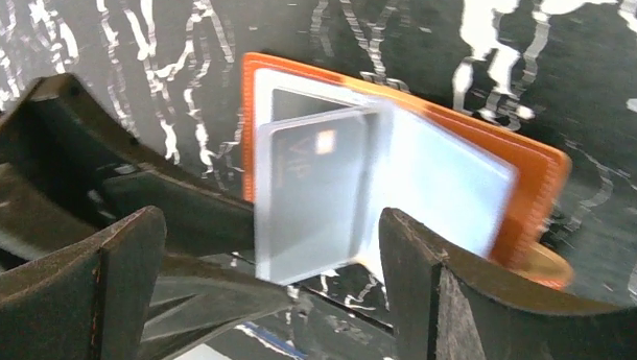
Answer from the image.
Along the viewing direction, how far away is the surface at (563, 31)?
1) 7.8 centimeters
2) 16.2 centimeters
2
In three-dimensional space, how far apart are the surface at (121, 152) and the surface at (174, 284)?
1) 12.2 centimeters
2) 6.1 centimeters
2
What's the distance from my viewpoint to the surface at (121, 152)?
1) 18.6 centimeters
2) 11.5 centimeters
1
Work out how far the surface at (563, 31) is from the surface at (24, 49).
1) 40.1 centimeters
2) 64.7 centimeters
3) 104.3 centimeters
1
